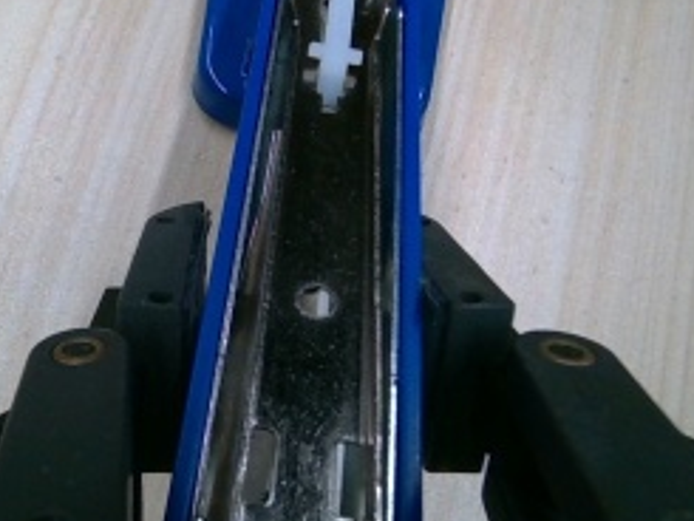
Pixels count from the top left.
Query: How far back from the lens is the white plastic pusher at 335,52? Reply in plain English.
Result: The depth is 0.087 m.
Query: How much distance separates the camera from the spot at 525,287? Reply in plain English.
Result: About 0.133 m from the camera.
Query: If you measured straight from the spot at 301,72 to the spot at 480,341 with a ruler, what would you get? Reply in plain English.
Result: Best guess: 0.045 m.
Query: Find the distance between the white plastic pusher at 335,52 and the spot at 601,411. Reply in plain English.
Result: 0.056 m
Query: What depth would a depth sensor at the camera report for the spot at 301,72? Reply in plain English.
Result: That's 0.089 m.
